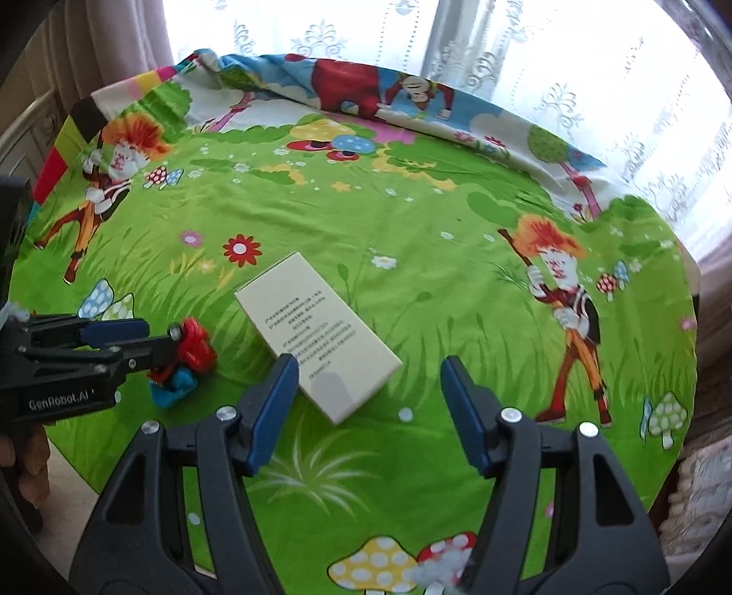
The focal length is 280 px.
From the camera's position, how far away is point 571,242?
0.305 m

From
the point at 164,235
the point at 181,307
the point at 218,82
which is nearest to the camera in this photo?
the point at 181,307

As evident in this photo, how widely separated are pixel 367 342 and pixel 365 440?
7.5 centimetres

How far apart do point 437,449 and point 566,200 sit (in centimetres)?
40.5

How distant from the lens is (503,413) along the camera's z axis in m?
0.074

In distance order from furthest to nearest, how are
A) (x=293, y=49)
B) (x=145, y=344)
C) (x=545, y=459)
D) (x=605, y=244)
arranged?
(x=293, y=49)
(x=605, y=244)
(x=145, y=344)
(x=545, y=459)

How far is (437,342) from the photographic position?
21.1cm

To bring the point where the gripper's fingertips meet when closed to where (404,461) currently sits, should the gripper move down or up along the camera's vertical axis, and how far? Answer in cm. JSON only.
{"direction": "down", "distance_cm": 8.2}

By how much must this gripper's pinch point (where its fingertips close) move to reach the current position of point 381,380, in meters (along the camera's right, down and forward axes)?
(0.005, 0.013, 0.011)

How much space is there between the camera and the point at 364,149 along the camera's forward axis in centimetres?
32.9

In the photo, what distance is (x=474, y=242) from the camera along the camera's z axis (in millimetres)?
272

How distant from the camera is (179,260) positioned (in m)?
0.215

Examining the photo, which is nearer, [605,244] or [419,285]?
[419,285]

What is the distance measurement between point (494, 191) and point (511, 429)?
0.331 m

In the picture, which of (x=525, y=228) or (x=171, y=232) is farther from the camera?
(x=525, y=228)

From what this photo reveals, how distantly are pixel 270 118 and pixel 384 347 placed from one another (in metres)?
0.385

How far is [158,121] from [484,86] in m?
0.533

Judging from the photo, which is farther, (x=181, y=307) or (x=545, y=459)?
(x=181, y=307)

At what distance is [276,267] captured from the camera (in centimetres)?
16.7

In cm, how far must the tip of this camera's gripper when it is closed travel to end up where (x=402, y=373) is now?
7.4

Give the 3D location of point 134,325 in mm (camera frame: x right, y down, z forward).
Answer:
(-171, 29, 150)

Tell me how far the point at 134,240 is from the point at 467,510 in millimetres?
390

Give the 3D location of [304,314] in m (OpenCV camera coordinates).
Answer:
(-0.037, 0.016, 0.154)

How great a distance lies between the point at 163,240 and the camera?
22.3cm

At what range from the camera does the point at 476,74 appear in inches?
13.64

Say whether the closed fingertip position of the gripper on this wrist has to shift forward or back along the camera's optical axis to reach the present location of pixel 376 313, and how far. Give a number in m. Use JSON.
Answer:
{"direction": "forward", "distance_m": 0.087}

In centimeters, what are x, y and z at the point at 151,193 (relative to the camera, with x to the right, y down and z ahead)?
(-26.8, -11.3, 25.4)
